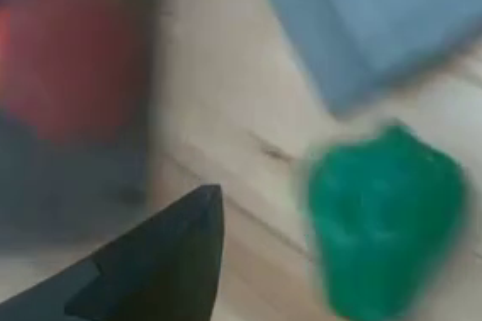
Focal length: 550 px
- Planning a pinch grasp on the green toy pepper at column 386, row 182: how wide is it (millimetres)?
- Maybe 42 millimetres.
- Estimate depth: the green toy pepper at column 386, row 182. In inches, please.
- 5.7 inches from the camera.
